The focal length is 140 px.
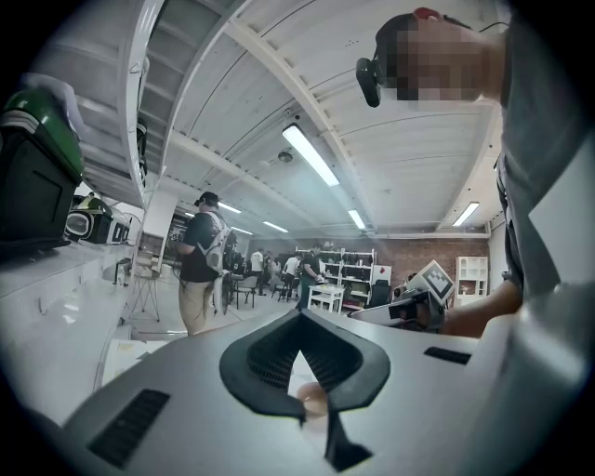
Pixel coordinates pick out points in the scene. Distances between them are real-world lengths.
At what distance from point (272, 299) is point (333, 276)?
2049mm

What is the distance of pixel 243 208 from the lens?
4826 mm

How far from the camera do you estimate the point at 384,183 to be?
238.7 centimetres

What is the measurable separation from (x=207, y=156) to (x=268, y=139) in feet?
3.922

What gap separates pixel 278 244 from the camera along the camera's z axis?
16.637 feet

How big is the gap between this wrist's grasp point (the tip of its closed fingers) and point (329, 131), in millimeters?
1870

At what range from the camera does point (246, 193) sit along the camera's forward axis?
12.248 ft

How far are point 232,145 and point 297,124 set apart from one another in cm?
121.5

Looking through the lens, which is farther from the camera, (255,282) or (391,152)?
(255,282)

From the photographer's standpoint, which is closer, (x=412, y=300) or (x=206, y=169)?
(x=412, y=300)

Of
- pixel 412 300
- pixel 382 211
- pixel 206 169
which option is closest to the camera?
pixel 412 300

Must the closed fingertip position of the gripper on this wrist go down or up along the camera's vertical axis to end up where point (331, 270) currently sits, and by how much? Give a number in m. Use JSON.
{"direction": "down", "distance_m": 1.017}

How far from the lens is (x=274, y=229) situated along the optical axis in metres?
5.192

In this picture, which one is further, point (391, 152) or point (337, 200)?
point (337, 200)

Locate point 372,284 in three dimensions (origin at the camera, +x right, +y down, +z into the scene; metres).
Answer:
(2.160, 1.359, 3.628)

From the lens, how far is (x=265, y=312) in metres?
2.934

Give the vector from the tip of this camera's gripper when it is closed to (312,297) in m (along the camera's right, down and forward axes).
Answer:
(0.357, 1.316, 2.961)

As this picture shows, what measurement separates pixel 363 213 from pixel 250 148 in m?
3.297

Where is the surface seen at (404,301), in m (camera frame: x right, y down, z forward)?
(0.174, 0.103, 0.181)

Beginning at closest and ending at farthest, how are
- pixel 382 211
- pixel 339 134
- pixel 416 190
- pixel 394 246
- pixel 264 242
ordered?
1. pixel 339 134
2. pixel 416 190
3. pixel 382 211
4. pixel 394 246
5. pixel 264 242

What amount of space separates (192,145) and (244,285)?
302.9cm

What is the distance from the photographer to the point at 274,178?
116.29 inches

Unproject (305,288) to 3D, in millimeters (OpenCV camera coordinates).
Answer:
(195, 1185, 3135)

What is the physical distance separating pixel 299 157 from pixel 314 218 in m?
2.810

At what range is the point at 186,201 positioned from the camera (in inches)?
164.54

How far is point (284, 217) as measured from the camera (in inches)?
198.23

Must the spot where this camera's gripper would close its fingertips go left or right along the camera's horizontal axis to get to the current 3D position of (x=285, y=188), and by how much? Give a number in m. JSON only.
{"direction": "left", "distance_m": 0.277}
